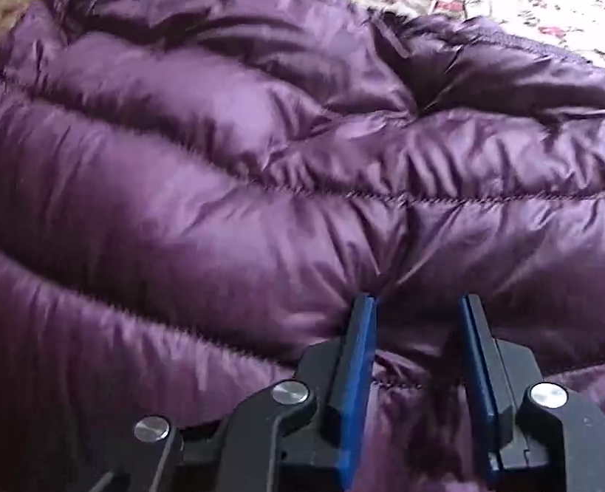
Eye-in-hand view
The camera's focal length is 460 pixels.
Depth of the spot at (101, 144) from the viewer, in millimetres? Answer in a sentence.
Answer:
Relative to the camera, the spot at (101, 144) sits at a depth of 134 millimetres.
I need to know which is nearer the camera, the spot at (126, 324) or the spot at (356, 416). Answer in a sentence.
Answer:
In the comparison between the spot at (126, 324) and the spot at (356, 416), the closer to the camera is the spot at (356, 416).
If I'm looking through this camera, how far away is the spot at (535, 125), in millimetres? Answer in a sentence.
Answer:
The spot at (535, 125) has a depth from the camera of 163 millimetres.
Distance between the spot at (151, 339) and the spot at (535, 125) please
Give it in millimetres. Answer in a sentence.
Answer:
The real-world distance between the spot at (151, 339) and the spot at (535, 125) is approximately 161 millimetres.
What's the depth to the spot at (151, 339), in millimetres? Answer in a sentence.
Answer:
Seen from the camera, the spot at (151, 339) lies at a depth of 115 millimetres.
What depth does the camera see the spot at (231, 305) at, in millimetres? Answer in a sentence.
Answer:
The camera is separated from the spot at (231, 305) by 118 millimetres.
